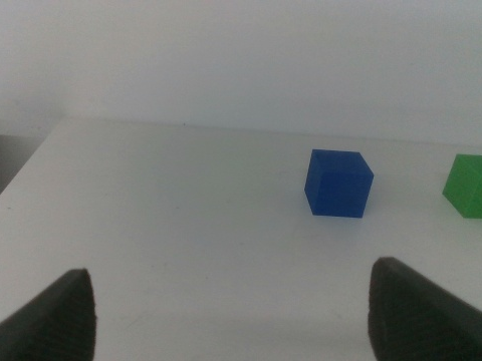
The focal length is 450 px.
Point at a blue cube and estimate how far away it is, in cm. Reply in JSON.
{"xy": [339, 173], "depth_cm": 43.8}
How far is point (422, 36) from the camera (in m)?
0.585
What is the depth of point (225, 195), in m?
0.492
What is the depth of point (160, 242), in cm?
41.1
